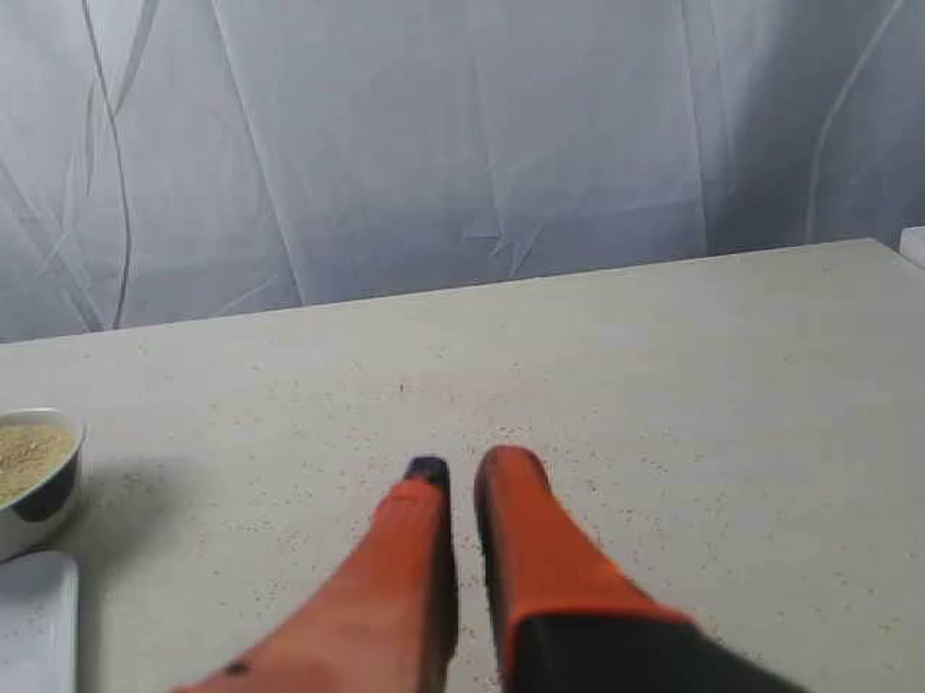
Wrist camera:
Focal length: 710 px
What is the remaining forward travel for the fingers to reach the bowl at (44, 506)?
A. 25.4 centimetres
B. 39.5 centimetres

A

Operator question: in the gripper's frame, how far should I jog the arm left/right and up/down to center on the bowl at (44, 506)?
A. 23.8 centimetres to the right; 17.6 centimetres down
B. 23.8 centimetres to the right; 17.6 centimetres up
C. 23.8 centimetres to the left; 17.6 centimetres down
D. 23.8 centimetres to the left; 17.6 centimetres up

C

